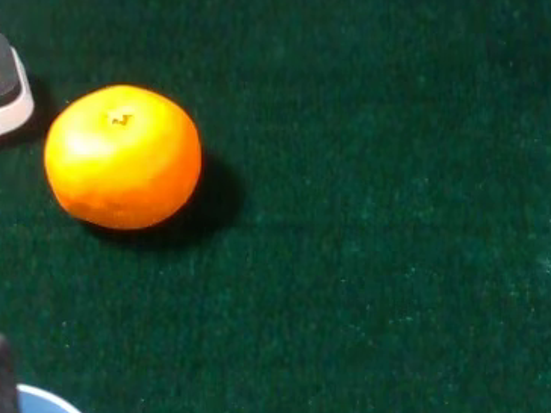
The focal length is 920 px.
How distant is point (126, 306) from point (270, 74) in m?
0.17

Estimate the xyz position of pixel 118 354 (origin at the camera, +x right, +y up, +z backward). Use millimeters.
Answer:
(-71, -67, -433)

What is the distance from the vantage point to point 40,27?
1.920 feet

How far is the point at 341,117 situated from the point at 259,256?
106mm

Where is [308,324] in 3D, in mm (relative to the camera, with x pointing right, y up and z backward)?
(15, -55, -436)

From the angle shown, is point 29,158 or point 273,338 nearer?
point 273,338

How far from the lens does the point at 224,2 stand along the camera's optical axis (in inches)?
23.38

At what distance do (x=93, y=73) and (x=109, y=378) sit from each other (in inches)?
8.12

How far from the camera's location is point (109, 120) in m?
0.45

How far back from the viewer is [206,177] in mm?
498

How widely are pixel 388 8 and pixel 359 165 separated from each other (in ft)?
0.45

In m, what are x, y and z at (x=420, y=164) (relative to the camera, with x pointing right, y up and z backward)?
(0.078, 0.023, -0.496)

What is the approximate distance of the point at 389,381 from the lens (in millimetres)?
415

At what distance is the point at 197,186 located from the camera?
0.49 meters

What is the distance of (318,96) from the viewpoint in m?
0.53

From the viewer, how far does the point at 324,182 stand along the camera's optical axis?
1.612 ft

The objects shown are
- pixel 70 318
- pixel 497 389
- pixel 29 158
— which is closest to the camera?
pixel 497 389

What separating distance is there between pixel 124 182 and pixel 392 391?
15.7 centimetres

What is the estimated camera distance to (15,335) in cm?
44.4

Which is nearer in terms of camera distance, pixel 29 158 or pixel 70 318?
pixel 70 318

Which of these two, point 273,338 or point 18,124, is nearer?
point 273,338

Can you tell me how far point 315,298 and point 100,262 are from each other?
4.29 inches

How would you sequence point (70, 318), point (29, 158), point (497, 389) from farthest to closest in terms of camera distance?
point (29, 158), point (70, 318), point (497, 389)
